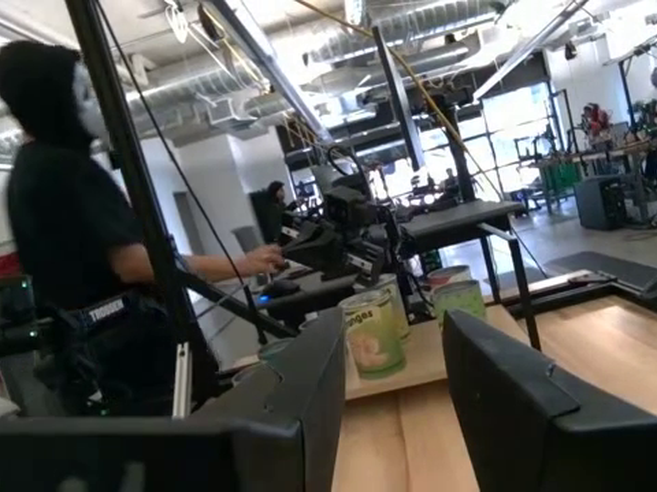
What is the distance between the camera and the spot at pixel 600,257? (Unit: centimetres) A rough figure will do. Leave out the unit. 374
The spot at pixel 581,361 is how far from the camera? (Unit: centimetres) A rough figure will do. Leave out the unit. 53
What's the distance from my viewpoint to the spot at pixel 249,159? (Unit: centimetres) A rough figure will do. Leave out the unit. 527
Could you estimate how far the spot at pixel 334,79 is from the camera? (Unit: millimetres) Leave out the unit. 5151
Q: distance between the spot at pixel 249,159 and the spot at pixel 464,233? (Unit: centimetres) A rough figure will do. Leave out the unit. 445
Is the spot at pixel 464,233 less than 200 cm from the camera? Yes
